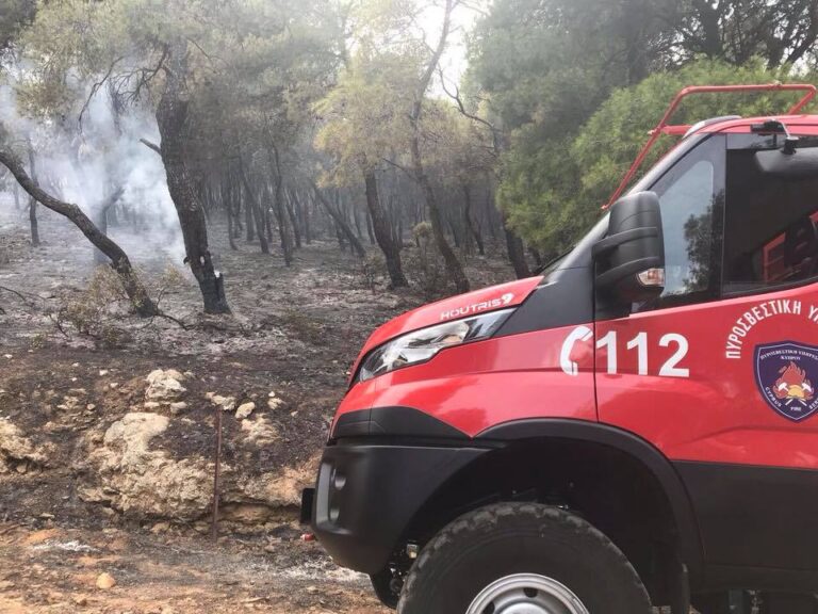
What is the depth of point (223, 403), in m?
6.82
